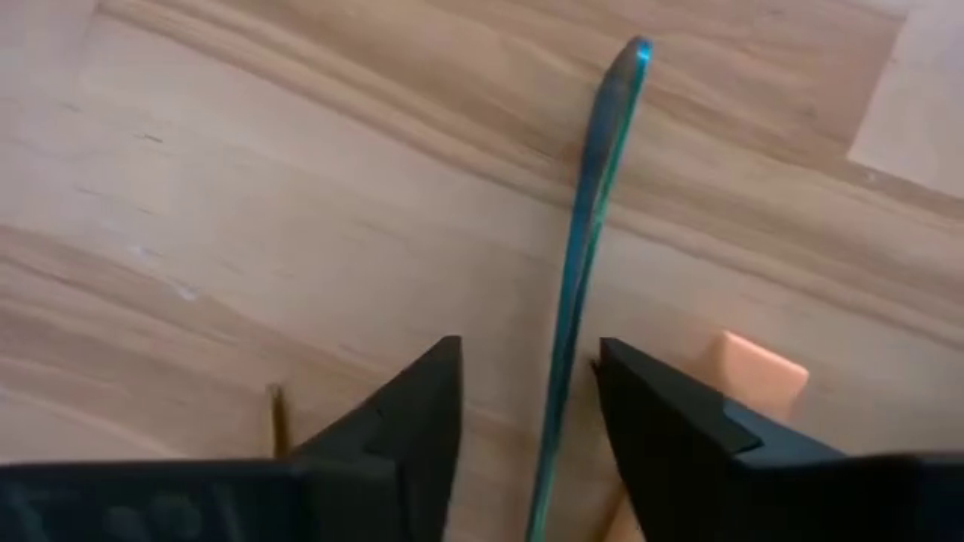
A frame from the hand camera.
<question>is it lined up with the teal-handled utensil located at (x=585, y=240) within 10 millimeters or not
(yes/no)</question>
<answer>No.</answer>
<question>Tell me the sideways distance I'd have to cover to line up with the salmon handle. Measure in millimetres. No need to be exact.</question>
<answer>49 millimeters to the right.</answer>
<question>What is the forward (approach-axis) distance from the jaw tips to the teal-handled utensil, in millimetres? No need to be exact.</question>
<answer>8 millimeters.</answer>
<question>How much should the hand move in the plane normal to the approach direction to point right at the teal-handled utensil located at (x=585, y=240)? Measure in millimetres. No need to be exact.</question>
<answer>10 millimeters to the right and 24 millimeters up.</answer>
